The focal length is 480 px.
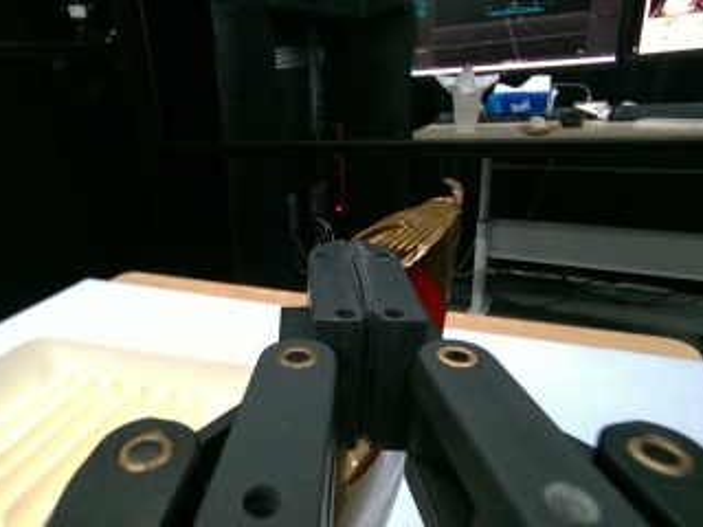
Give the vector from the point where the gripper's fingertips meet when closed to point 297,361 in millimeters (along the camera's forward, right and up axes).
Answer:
(-38, -7, -9)

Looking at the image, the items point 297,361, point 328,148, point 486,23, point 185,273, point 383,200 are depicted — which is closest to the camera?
point 297,361

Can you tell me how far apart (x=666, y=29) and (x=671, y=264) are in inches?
26.97

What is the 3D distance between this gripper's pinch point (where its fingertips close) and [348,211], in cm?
214.2

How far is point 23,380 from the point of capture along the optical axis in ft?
1.180

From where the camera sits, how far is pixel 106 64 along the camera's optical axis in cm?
143.1

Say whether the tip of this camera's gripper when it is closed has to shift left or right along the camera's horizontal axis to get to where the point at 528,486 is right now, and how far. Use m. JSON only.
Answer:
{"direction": "right", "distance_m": 0.020}

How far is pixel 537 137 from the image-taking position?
112.2 cm

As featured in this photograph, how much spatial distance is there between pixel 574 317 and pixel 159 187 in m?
1.578

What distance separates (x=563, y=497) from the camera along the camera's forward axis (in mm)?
49

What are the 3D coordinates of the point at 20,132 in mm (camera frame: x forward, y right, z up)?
(1265, -937, 373)

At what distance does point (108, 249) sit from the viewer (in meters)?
1.574

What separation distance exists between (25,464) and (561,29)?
5.275 ft

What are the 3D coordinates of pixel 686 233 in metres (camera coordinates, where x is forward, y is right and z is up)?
(1.537, 1.009, 0.091)

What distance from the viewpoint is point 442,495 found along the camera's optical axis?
2.79 inches

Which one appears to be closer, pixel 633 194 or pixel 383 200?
pixel 633 194

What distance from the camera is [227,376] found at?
0.332 m

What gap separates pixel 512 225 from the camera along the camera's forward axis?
5.635ft

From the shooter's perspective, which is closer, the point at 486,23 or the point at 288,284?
the point at 486,23

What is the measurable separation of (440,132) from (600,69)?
53.4 centimetres

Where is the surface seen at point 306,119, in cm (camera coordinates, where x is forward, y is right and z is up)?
(211.3, -20.3, 64.1)

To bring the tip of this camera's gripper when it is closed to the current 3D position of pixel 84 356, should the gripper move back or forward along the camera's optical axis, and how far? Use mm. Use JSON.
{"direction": "forward", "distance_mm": 256}

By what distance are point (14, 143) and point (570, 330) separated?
1.440 m

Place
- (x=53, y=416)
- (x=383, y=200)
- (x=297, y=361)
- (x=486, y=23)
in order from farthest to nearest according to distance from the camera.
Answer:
(x=383, y=200), (x=486, y=23), (x=53, y=416), (x=297, y=361)

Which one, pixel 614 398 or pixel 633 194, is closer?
pixel 614 398

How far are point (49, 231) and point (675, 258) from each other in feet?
6.331

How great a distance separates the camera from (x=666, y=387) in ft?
1.413
